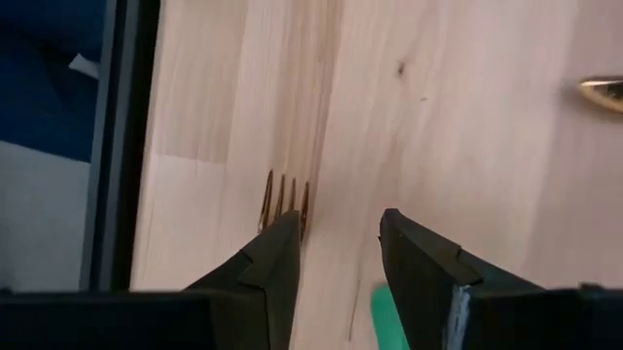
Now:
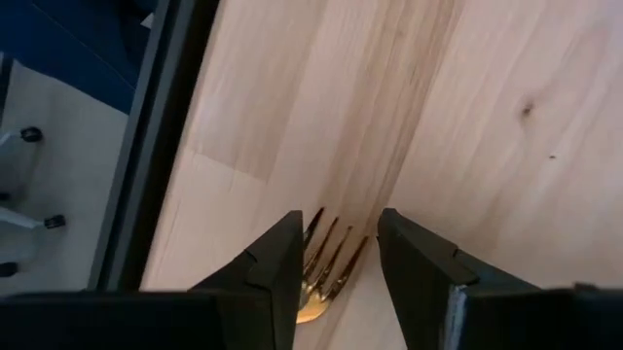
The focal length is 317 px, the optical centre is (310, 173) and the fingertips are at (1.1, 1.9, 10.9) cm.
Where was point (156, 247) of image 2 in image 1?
[138, 248]
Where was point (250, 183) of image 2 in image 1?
[212, 169]
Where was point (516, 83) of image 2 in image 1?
[390, 53]
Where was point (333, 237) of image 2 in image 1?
[285, 191]
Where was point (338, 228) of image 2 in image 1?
[287, 183]
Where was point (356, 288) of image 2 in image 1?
[310, 242]
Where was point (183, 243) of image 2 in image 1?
[163, 237]
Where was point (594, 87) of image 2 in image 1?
[438, 46]
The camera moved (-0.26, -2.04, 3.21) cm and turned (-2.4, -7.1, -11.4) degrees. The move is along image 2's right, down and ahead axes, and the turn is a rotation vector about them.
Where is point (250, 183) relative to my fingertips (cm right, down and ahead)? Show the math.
In image 1: (212, 169)
Lens distortion: small
With the camera's turn undone = (212, 169) rotated by (2.4, 7.1, 11.4) degrees = (257, 141)
Parallax in y = 141 − 183 = -42 px
Pixels from centre = 141 − 173 = -32 px
Depth = (focal length × move down − pixels from centre × move ahead) / parallax = (317 × (-2.04) − (-32) × 3.21) / (-42) = (-646.68 − (-102.72)) / (-42) = -543.96 / (-42) = 13.0 cm
Right of the camera = (x − centre x) × depth / focal length = (250 − 310) × 13.0 / 317 = -2.5 cm
Down from the camera = (y − centre y) × depth / focal length = (183 − 173) × 13.0 / 317 = 0.4 cm
Offset = (right, down, depth) − fingertips = (-2.5, 0.4, 13.0) − (1.1, 1.9, 10.9) = (-3.6, -1.5, 2.1) cm
Between the fingers? no
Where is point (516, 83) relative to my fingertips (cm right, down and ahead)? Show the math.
In image 1: (390, 53)
Lens distortion: small
With the camera's turn undone = (390, 53) rotated by (2.4, 7.1, 11.4) degrees = (460, 55)
Parallax in x = 460 − 516 = -56 px
Pixels from centre = 460 − 310 = 150 px
Depth = (focal length × move right − pixels from centre × move ahead) / parallax = (317 × (-0.26) − 150 × 3.21) / (-56) = (-82.42 − 481.5) / (-56) = -563.92 / (-56) = 10.1 cm
Right of the camera = (x − centre x) × depth / focal length = (516 − 310) × 10.1 / 317 = 6.6 cm
Down from the camera = (y − centre y) × depth / focal length = (83 − 173) × 10.1 / 317 = -2.9 cm
Offset = (right, down, depth) − fingertips = (6.6, -2.9, 10.1) − (1.1, 1.9, 10.9) = (5.5, -4.8, -0.8) cm
Between the fingers? no
